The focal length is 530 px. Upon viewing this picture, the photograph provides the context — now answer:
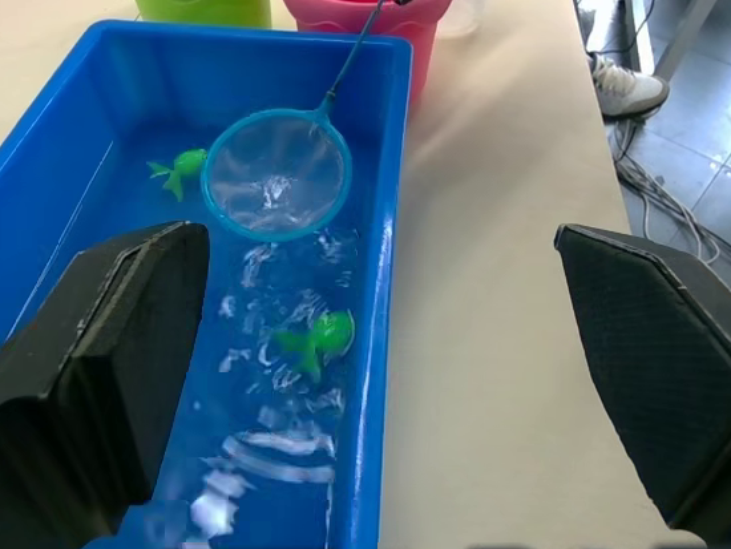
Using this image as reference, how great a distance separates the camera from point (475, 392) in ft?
0.850

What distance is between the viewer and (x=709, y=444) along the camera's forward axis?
6.4 centimetres

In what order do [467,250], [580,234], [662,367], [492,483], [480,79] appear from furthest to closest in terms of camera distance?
1. [480,79]
2. [467,250]
3. [492,483]
4. [580,234]
5. [662,367]

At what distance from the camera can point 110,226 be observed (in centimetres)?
29.7

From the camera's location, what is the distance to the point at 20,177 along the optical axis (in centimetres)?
25.1

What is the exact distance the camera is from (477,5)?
42.6 centimetres

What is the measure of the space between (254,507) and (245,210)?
12.8 cm

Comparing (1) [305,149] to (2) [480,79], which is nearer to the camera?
(1) [305,149]

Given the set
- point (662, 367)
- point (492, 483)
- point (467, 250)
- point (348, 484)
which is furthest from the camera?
point (467, 250)

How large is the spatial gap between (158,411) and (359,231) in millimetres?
228

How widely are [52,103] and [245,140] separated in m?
0.113

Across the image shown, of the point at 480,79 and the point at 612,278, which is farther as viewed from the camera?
the point at 480,79

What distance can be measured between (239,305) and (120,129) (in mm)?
157

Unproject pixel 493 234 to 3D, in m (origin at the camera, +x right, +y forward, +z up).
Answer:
(0.079, 0.323, 0.025)

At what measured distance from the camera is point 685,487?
68 mm

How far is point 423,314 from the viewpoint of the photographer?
0.280 m

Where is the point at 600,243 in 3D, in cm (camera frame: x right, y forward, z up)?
(4.0, 8.9, 0.5)

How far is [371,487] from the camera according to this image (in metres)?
0.172

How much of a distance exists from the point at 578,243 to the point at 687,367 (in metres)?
0.034

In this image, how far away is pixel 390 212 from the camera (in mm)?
228

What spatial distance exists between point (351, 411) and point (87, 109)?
0.238 meters

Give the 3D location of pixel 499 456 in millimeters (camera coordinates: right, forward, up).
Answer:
(62, 244, -84)

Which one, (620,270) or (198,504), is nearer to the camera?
(620,270)
